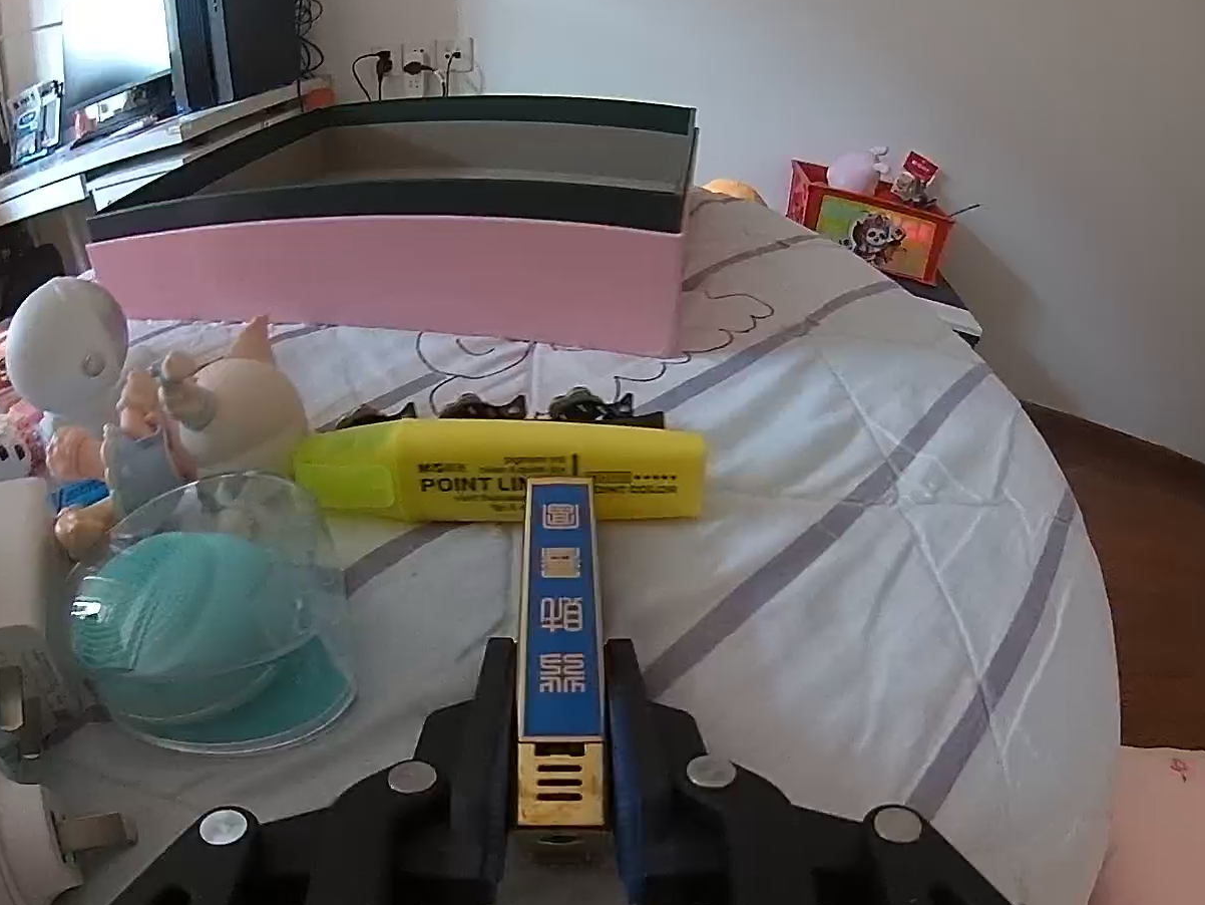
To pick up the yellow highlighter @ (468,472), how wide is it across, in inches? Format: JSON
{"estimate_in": 1.0}
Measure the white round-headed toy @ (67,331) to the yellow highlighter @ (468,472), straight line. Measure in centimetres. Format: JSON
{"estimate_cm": 12.6}
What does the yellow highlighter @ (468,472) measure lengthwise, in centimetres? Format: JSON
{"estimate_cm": 10.2}
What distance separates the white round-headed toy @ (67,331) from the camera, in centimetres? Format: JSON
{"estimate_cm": 13.0}
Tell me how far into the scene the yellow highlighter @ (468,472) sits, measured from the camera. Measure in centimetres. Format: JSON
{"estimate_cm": 14.3}
